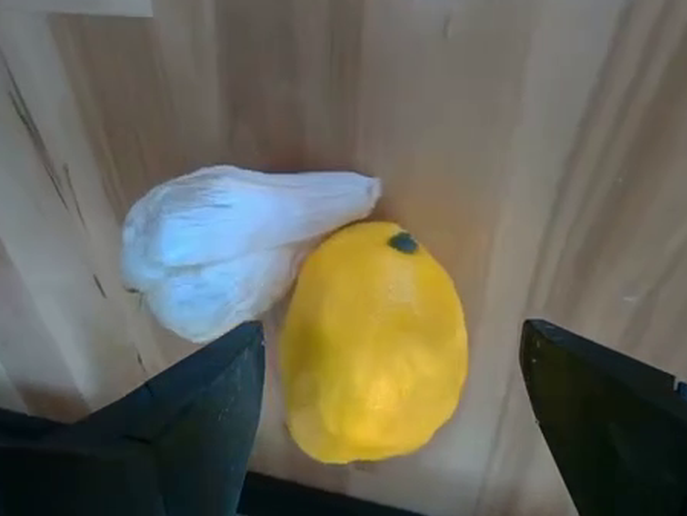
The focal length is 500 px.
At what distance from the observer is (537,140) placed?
0.365 feet

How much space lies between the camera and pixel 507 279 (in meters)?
0.14

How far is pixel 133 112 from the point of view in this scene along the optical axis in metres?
0.14

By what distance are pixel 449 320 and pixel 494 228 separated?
28 millimetres

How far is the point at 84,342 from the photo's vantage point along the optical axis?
21.0cm

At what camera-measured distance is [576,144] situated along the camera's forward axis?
0.11 metres

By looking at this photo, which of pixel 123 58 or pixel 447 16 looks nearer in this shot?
pixel 447 16

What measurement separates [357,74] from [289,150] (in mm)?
28

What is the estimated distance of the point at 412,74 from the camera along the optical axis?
0.11m

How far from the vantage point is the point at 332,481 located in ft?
0.73

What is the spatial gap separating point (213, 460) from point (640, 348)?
120 millimetres

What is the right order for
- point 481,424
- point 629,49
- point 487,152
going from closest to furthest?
point 629,49, point 487,152, point 481,424

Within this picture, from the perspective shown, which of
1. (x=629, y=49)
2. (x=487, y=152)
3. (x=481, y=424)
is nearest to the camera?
(x=629, y=49)

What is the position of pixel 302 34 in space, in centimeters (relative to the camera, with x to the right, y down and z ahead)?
(-0.9, -5.1, 11.2)

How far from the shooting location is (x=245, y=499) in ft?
0.74

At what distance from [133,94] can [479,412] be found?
0.15 m

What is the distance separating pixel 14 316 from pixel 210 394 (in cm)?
18.5

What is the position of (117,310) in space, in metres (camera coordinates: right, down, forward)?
(-0.087, 0.020, 0.191)

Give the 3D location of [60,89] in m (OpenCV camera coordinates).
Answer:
(-0.079, -0.047, 0.139)

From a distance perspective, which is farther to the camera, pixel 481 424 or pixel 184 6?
pixel 481 424

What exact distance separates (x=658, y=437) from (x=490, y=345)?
0.284 ft

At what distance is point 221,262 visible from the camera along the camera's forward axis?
10.9 centimetres
